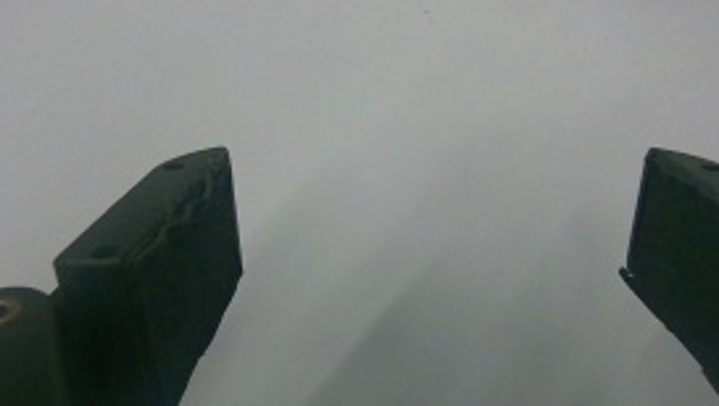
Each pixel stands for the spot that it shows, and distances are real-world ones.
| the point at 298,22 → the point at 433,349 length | 116 millimetres |
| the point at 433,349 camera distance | 121 millimetres |
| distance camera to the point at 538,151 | 142 millimetres |
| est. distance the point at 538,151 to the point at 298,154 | 63 millimetres |
